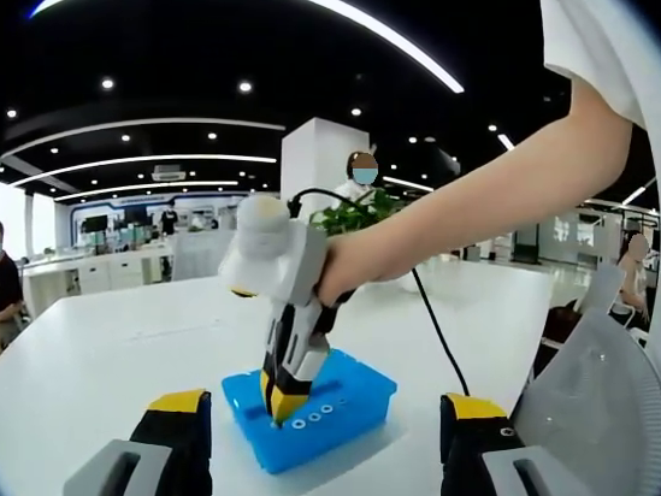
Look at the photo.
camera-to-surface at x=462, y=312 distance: 2.0 ft.
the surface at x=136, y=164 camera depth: 12.3 ft.
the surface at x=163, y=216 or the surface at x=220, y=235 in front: The surface at x=220, y=235.
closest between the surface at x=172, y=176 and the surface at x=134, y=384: The surface at x=134, y=384.
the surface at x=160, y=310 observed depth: 2.0 ft.
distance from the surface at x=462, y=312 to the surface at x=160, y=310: 2.8 ft.
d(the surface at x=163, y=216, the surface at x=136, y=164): 4.1 ft.
